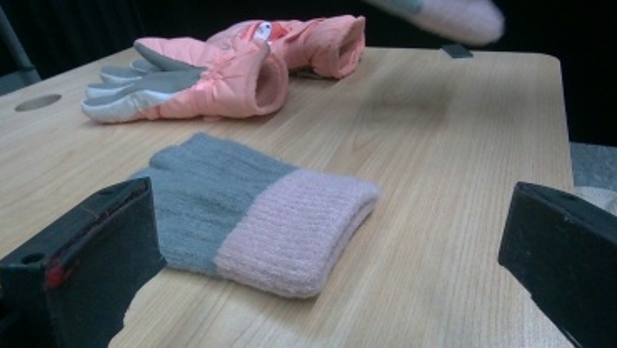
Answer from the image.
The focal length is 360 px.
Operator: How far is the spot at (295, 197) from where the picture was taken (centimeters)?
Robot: Its depth is about 18.5 centimeters.
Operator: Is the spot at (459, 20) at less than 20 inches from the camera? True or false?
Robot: true
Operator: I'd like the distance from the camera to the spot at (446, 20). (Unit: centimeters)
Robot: Depth: 24.7 centimeters.
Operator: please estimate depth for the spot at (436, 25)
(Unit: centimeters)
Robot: The depth is 25.0 centimeters.
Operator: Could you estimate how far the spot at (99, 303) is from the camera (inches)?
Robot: 2.7 inches from the camera.
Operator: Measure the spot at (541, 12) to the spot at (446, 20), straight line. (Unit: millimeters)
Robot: Around 505 millimeters.
